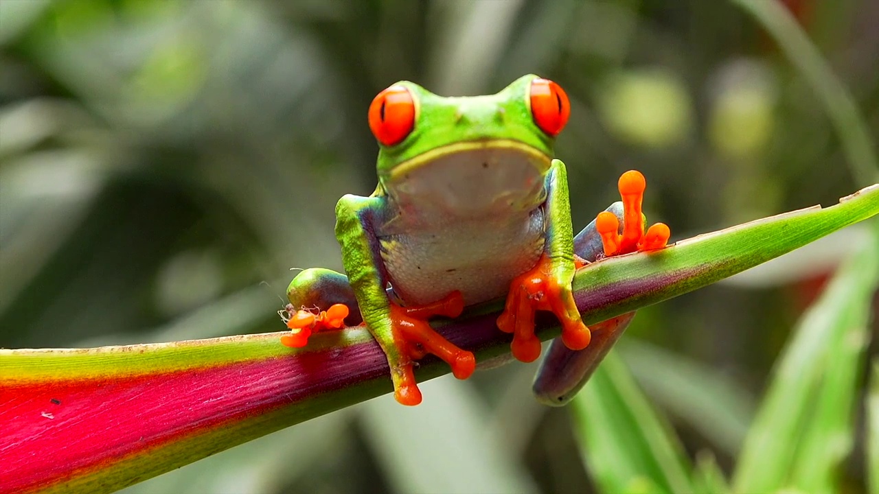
Question: Which has the larger distance to the camera, the spot at (177, 417) or the spot at (551, 212)?
Answer: The spot at (551, 212) lies farther out.

Question: Report the depth value at the frog at (463, 230).
Answer: I'd estimate 97mm.

Question: What is the distance between the spot at (546, 319) and the frog at (463, 230), measured point to point?
Answer: It's about 13mm.

